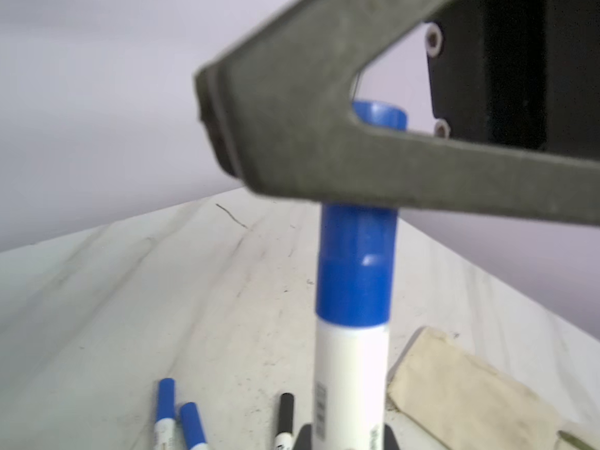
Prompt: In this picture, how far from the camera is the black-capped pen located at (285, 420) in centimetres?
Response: 28.8cm

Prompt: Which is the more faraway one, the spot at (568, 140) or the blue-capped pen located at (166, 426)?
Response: The blue-capped pen located at (166, 426)

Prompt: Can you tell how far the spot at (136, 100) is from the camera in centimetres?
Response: 45.3cm

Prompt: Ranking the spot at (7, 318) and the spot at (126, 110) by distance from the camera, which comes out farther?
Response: The spot at (126, 110)

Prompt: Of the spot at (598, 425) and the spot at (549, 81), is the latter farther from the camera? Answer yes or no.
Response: No

